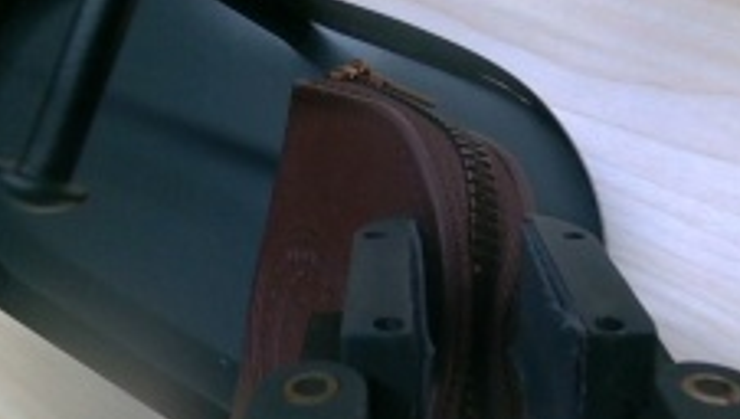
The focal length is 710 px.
Operator: Distance of the pouch at <345, 191> from the lens?
Robot: 14.3 cm
Operator: What's the distance from my viewpoint to the spot at <145, 80>?
Robot: 30.0 cm
Operator: Compute the depth of the tray at <168, 217> in camera coordinates.
Robot: 28.7 cm
Operator: Depth to the spot at <355, 132>, please.
Robot: 14.1 cm
